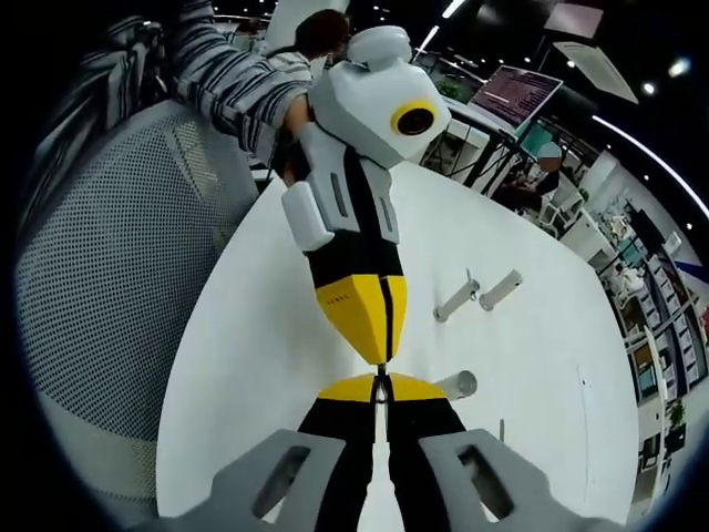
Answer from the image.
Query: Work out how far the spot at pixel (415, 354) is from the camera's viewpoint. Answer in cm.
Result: Somewhere near 21.0 centimetres.
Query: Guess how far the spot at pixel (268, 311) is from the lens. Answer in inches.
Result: It's roughly 7.5 inches from the lens.
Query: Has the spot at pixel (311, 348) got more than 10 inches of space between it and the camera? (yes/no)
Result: no
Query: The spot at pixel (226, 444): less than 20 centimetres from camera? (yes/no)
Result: yes
